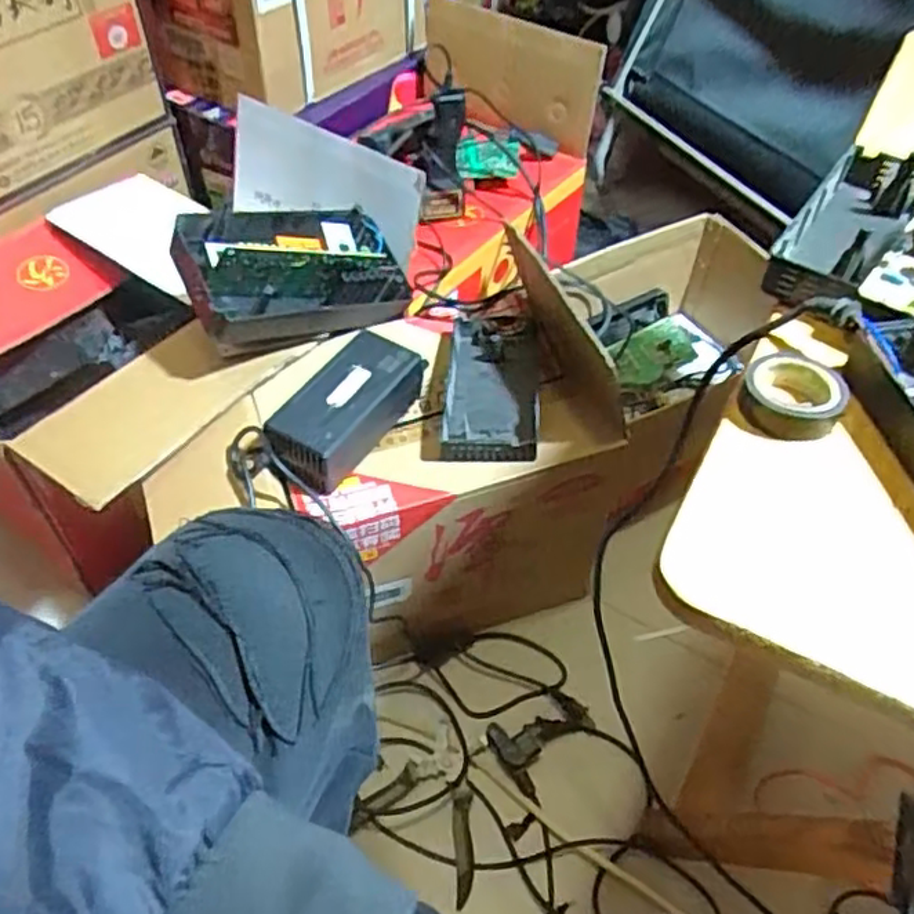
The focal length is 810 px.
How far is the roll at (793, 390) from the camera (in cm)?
40.6
